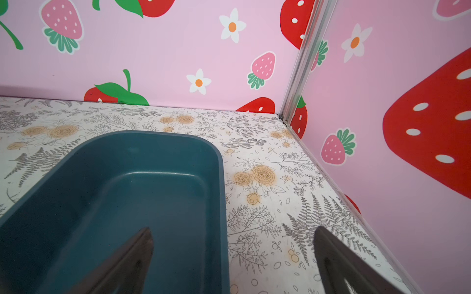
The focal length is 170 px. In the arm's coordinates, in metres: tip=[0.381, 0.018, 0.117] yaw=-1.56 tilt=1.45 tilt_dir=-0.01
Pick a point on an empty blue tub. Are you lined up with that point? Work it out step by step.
Empty blue tub: pixel (152, 178)
Where the gripper would land if it went straight down: (223, 266)
Error right in the picture ≈ -0.100 m
Error up in the picture ≈ 0.120 m
Picture right, in the arm's axes = (cos(yaw), sin(yaw)) = (cos(-1.56), sin(-1.56)) = (0.011, -1.000)
Picture up, in the arm's axes = (-sin(yaw), cos(yaw)) = (1.000, 0.011)
Move = error right × picture right + error up × picture up = -0.100 × (0.011, -1.000) + 0.120 × (1.000, 0.011) = (0.119, 0.101) m
Target = tip + move = (0.381, 0.018) + (0.119, 0.101) = (0.500, 0.119) m
Length of the move = √(0.119² + 0.101²) = 0.156 m
Lined up (within 0.02 m)? 0.156 ≥ 0.02, so no
